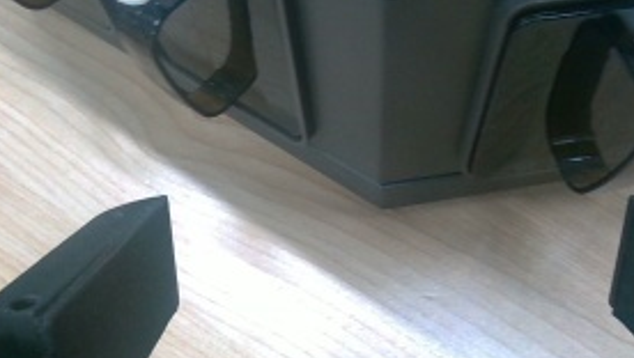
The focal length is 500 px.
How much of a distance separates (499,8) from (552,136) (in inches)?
2.41

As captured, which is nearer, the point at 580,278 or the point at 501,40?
the point at 501,40

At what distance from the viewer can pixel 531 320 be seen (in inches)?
6.94

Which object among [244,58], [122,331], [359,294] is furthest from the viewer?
[359,294]

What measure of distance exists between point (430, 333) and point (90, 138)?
171 millimetres

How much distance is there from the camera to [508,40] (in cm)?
11.4

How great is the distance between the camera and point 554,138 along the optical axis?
15.6 centimetres

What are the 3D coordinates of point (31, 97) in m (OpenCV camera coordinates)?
(-0.137, -0.039, 0.249)

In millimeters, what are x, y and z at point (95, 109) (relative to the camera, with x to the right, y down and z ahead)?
(-104, -33, 242)

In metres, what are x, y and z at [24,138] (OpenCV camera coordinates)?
(-0.133, -0.018, 0.237)

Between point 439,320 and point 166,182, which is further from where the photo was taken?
point 166,182

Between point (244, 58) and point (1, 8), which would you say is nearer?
point (244, 58)

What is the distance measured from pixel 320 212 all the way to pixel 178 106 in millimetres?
88

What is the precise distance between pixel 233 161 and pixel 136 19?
0.291 ft

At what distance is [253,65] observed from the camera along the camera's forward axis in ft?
0.548

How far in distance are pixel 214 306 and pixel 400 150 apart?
0.092m

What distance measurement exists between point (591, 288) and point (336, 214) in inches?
3.99

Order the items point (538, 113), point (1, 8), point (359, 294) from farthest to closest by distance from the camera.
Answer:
1. point (1, 8)
2. point (359, 294)
3. point (538, 113)

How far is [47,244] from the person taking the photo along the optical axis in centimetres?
20.8

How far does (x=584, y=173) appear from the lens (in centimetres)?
15.1

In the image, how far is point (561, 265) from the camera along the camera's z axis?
186 millimetres

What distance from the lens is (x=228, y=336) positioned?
0.602 feet

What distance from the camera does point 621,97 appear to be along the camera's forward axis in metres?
0.126
